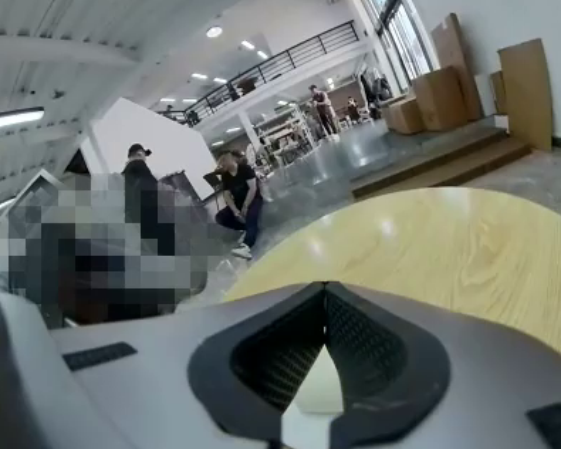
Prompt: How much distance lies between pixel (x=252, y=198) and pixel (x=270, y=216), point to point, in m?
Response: 0.32m

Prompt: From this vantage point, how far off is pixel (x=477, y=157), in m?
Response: 1.38m

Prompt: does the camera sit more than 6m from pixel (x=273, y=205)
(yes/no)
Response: no

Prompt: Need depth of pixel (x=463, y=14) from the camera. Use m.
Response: 1.05m

